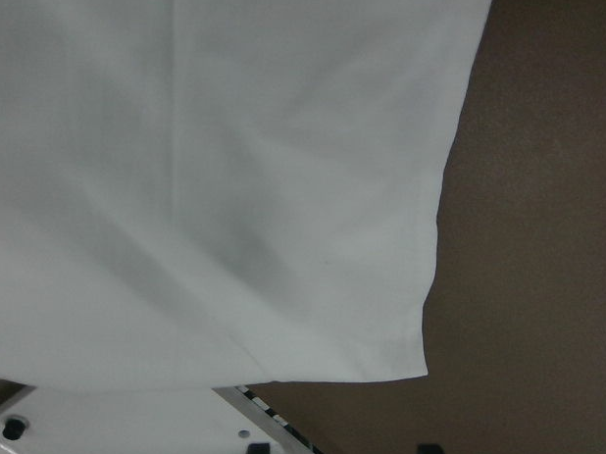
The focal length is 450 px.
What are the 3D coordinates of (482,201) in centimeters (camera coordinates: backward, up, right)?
(-22.4, 1.3, 8.9)

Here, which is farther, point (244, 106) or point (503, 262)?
point (503, 262)

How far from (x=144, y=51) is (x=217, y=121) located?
41 mm

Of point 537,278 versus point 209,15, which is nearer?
point 209,15

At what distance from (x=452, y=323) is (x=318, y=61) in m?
0.161

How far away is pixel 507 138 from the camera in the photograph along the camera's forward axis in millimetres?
210

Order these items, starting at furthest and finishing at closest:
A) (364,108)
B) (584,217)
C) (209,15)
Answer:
(584,217) > (364,108) > (209,15)

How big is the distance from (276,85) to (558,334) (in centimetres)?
21.4

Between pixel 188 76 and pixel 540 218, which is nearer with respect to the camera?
pixel 188 76

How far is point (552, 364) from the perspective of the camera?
27.4 centimetres

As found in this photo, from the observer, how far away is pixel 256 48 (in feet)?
0.640

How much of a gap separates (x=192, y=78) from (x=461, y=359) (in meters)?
0.214

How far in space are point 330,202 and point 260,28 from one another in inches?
3.37

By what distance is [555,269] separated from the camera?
0.244 meters

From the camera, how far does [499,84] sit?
19.8 centimetres

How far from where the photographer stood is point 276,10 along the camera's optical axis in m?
0.189

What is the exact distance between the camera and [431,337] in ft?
0.857

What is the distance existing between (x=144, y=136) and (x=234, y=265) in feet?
0.255

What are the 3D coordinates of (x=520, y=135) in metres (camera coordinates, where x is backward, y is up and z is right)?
(-0.209, 0.042, 0.101)

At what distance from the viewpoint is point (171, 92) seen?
0.650 ft

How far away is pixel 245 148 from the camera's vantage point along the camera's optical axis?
0.212m

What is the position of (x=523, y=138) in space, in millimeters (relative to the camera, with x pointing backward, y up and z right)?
(-210, 41, 102)

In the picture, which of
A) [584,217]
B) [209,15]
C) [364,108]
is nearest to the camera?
[209,15]
